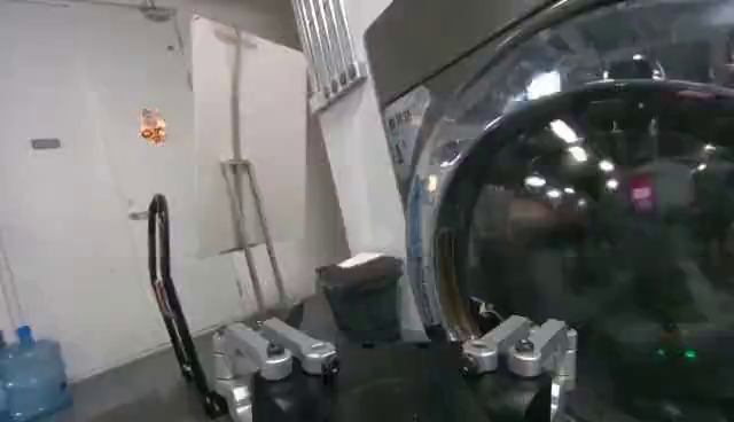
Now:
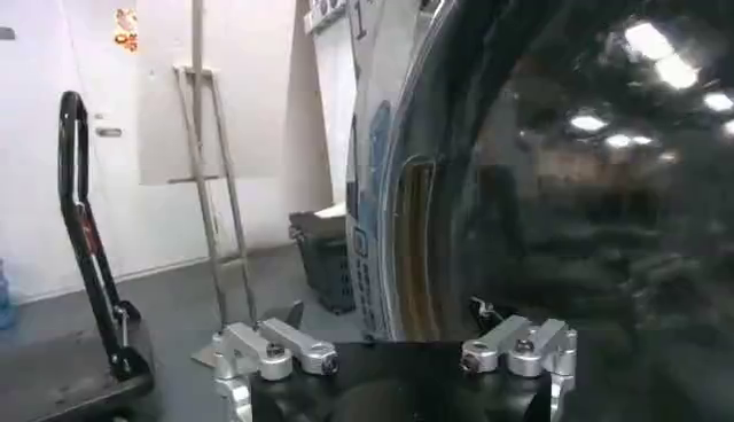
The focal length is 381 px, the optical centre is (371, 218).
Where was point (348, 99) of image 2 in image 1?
[354, 163]
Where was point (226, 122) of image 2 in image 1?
[261, 198]
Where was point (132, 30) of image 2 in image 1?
[156, 124]
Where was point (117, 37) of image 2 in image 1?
[143, 132]
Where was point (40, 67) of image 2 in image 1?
[81, 167]
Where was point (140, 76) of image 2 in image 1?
[197, 172]
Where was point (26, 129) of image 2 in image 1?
[71, 222]
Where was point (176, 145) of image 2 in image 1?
[224, 222]
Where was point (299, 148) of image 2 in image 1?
[310, 208]
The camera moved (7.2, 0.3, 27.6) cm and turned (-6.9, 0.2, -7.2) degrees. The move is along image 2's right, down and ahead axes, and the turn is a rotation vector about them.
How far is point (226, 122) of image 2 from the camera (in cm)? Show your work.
Match in image 1: (261, 198)
Lens distortion: small
Corrected for the turn = (261, 198) rotated by (6.9, -0.2, 7.2) degrees = (264, 137)
Disparity in x = 264 - 226 = 38 px
Pixels from centre = 264 - 371 = -107 px
Depth = (focal length * move right - pixels from centre * move ahead) / disparity = (381 * 7.2 - (-107) * 27.6) / 38 = (2743.2 - (-2953.2)) / 38 = 5696.4 / 38 = 149.9 cm
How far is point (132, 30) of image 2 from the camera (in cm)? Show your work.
Match in image 1: (156, 124)
Lens distortion: small
Corrected for the turn = (156, 124) rotated by (6.9, -0.2, 7.2) degrees = (162, 45)
Disparity in x = 162 - 132 = 30 px
Pixels from centre = 162 - 371 = -209 px
Depth = (focal length * move right - pixels from centre * move ahead) / disparity = (381 * 7.2 - (-209) * 27.6) / 30 = (2743.2 - (-5768.4)) / 30 = 8511.6 / 30 = 283.7 cm
